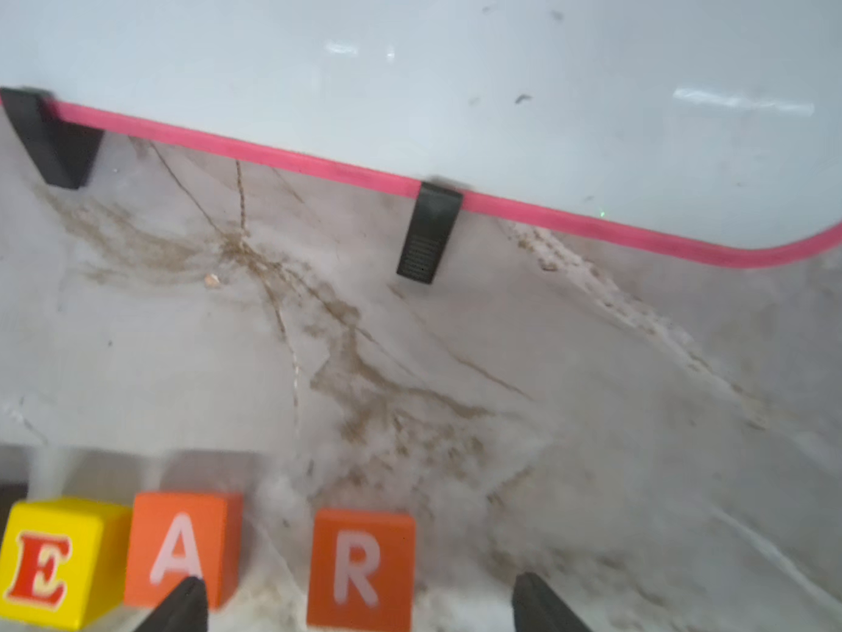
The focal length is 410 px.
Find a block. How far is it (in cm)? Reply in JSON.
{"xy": [364, 542], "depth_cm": 11.9}
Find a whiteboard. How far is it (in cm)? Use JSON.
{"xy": [721, 123], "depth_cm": 10.1}
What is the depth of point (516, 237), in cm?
14.9
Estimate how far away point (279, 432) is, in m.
0.140
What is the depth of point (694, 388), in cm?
13.7
